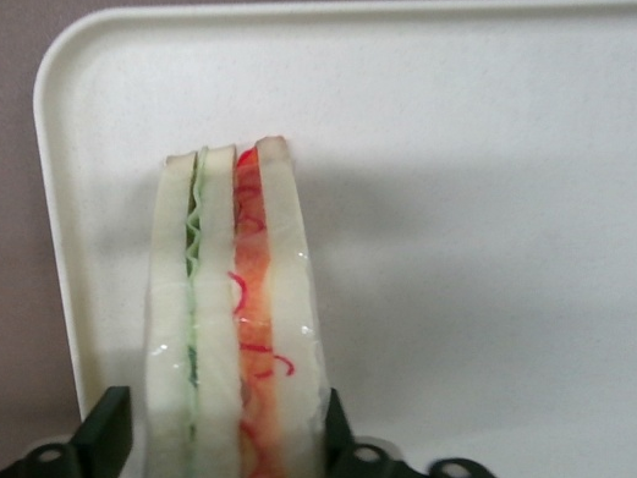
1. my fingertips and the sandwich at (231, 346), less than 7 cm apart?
yes
